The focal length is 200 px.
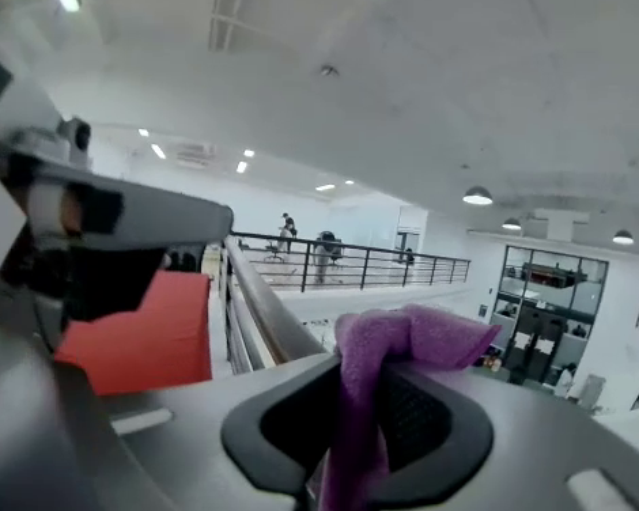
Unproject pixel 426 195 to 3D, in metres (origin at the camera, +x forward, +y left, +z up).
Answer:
(4.265, -2.466, 1.446)

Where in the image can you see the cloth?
(360,358)

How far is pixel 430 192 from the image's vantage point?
426.3 cm

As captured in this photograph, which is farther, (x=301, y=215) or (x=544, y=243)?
(x=301, y=215)

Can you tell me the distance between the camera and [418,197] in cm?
420.0

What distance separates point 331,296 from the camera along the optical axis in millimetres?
3317

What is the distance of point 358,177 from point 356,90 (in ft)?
4.86

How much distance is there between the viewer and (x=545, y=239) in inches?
141.40

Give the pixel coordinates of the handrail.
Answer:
(257, 296)

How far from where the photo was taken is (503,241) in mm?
5076

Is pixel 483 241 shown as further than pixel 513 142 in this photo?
Yes

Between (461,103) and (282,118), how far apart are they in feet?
8.41

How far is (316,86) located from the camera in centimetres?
200.9

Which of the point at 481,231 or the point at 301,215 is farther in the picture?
the point at 301,215

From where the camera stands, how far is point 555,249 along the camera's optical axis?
370.7 cm

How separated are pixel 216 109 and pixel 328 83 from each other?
1425mm

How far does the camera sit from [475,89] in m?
1.74

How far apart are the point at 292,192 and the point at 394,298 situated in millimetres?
5566

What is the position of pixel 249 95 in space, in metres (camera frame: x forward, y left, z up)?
(2.251, 0.984, 2.013)
